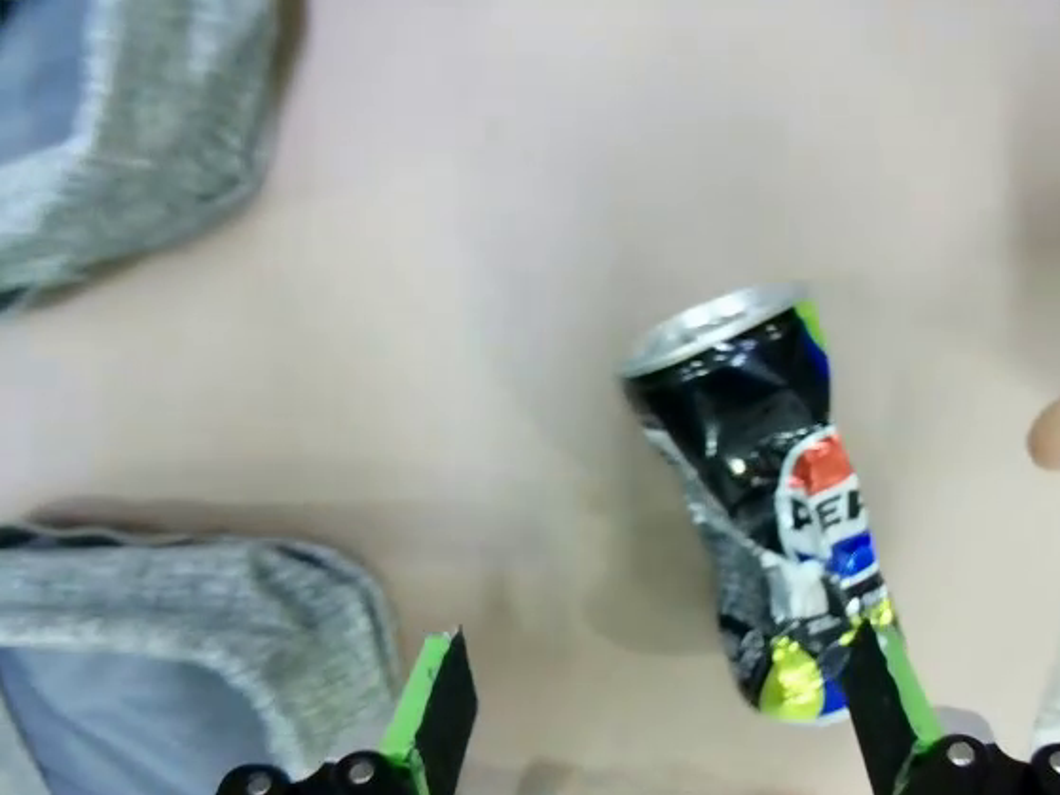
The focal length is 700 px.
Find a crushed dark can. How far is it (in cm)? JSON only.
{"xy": [727, 382], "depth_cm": 14.3}
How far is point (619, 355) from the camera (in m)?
0.189
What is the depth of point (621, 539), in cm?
20.3
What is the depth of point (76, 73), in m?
0.091
